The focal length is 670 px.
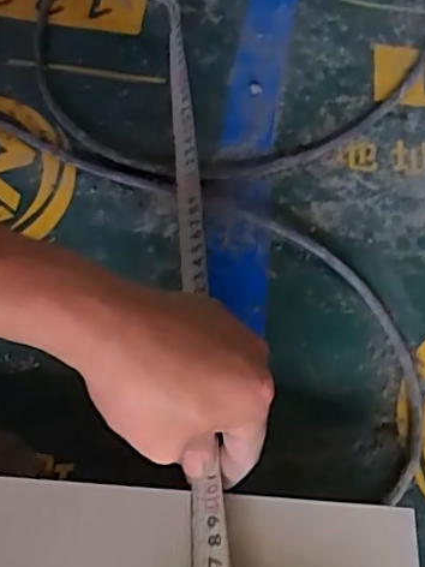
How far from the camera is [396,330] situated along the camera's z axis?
1.523ft

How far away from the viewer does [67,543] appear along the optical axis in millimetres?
362

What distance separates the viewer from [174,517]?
367mm

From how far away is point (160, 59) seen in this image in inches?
22.11

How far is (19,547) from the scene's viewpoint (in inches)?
14.17

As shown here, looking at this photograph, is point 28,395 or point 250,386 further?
point 28,395

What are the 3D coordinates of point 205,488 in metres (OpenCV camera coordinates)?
(-0.004, 0.107, 0.371)

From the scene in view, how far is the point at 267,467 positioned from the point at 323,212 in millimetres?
191

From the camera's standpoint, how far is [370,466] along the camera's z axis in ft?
1.419

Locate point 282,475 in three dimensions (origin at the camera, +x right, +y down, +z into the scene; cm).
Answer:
(4.2, 11.3, 42.2)

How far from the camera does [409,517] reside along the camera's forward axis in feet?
1.219

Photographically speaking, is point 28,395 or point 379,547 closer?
point 379,547

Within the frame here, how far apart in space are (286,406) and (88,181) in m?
0.219

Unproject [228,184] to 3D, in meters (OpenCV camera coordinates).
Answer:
(0.012, -0.076, 0.504)

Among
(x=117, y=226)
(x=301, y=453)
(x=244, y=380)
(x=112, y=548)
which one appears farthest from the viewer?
(x=117, y=226)

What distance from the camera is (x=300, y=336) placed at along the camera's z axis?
0.464 metres

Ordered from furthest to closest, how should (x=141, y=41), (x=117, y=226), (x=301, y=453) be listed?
1. (x=141, y=41)
2. (x=117, y=226)
3. (x=301, y=453)

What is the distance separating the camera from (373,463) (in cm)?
43.4

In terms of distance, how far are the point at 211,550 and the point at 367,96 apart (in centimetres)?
37.4

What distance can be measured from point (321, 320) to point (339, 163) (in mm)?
133

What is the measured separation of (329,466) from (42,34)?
0.419m

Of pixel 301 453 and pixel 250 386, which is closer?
pixel 250 386

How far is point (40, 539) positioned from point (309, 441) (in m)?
0.168
